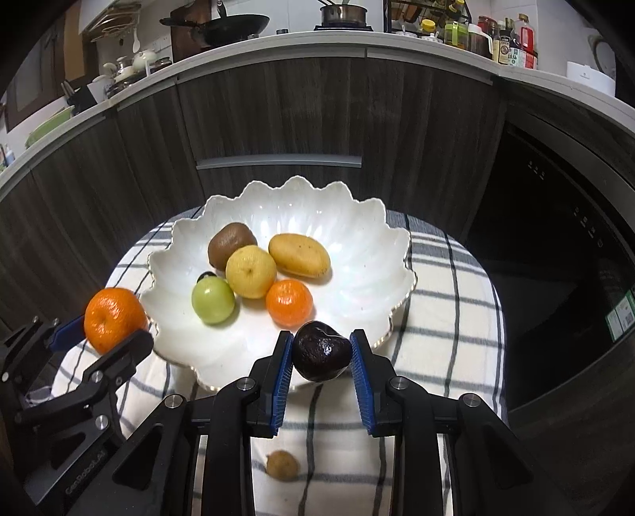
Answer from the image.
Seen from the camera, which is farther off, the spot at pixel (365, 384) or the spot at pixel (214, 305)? The spot at pixel (214, 305), it's more distant.
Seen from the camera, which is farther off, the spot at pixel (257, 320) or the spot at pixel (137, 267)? The spot at pixel (137, 267), it's more distant.
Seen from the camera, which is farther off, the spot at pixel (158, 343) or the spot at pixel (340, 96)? The spot at pixel (340, 96), it's more distant.
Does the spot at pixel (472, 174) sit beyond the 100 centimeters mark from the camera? no
